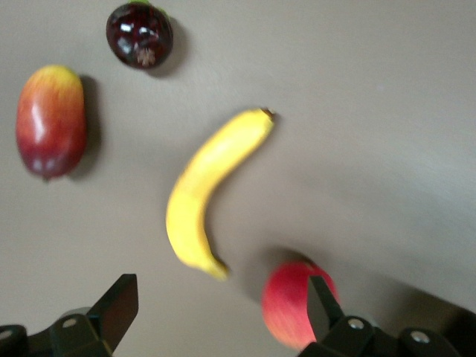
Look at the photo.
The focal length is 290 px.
Operator: In the camera's view, would moving the gripper a little to the left bring it sideways nearer to the apple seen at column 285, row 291?
A: yes B: no
Robot: B
Operator: Turn the image upside down: which of the apple or the banana would now appear lower?
A: the apple B: the banana
Robot: B
Operator: In a top-to-bottom list of what's in the photo, would the banana be placed after the apple?
A: no B: yes
Robot: A
Operator: To push the apple toward the gripper, which side of it should your hand go on, right or left, as seen from the camera?
A: left B: right
Robot: B
